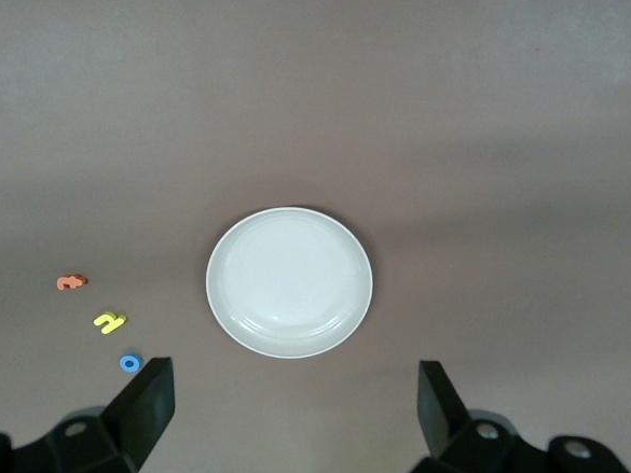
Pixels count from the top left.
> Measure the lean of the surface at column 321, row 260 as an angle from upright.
about 89 degrees
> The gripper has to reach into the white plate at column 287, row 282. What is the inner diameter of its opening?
about 7.4 inches
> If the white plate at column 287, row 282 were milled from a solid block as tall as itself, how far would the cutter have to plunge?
about 0.7 inches
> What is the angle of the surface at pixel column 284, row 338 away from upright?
about 70 degrees
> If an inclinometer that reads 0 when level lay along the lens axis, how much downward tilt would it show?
about 71 degrees
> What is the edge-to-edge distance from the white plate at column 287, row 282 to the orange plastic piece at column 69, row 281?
about 5.9 inches
